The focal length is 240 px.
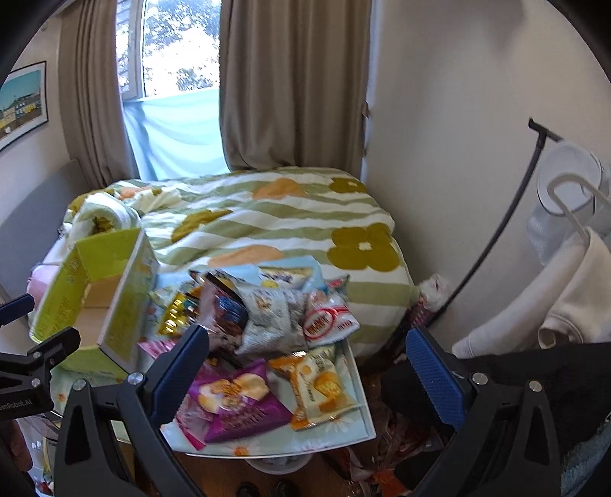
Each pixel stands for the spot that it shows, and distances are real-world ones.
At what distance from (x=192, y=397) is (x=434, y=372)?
31.5 cm

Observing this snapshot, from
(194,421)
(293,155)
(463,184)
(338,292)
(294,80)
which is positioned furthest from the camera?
(293,155)

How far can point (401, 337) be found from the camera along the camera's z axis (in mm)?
986

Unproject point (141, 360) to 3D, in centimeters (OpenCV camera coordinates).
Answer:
(-31.3, 19.1, 33.6)

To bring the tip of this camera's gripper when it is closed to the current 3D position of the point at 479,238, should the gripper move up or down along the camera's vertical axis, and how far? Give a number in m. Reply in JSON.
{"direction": "up", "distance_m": 0.107}

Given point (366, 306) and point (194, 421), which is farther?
point (366, 306)

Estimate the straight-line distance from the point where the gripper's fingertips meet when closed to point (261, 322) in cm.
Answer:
21.2

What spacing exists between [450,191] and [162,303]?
948 millimetres

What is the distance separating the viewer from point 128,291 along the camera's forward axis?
0.332 metres

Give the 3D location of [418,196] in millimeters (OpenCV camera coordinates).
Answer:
(509, -286, 953)

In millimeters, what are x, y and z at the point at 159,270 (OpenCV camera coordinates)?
(-363, 25, 502)

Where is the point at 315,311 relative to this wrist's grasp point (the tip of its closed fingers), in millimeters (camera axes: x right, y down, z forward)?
(14, 44, 235)

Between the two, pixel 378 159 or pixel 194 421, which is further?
pixel 378 159

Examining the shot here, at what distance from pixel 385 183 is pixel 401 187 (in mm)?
171

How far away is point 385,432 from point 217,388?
0.694m

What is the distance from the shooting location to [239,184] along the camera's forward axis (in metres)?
1.132

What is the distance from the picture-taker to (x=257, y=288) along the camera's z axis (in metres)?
0.352

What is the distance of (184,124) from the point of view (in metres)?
1.249

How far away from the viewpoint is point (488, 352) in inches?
11.66

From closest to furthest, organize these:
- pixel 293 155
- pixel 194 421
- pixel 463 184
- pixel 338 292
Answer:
pixel 194 421, pixel 338 292, pixel 463 184, pixel 293 155

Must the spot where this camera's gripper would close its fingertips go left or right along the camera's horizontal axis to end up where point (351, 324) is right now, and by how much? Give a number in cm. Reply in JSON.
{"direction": "right", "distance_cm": 6.6}

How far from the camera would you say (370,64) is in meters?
1.021

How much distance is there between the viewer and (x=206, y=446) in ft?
0.809

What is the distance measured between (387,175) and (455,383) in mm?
1302

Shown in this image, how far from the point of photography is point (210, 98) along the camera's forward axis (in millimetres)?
1168

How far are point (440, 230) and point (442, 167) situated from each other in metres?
0.255

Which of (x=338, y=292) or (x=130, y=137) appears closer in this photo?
(x=338, y=292)
